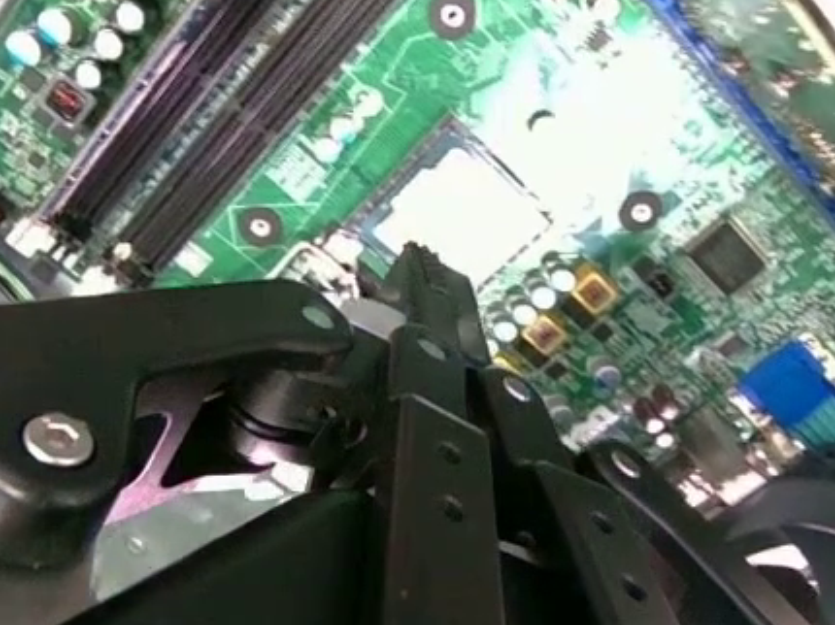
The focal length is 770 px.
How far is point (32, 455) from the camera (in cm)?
7.0
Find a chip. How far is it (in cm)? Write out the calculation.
Pixel: (725, 255)
Edges: (704, 276), (748, 240)
Size in pixels = sqrt((748 - 704)**2 + (276 - 240)**2) = 57 px
Physical size ~ 1.5 cm
Depth = focal length * physical size / size in pixels = 770 * 1.5 / 57 = 20.3 cm
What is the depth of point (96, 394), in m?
0.08
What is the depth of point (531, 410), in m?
0.13
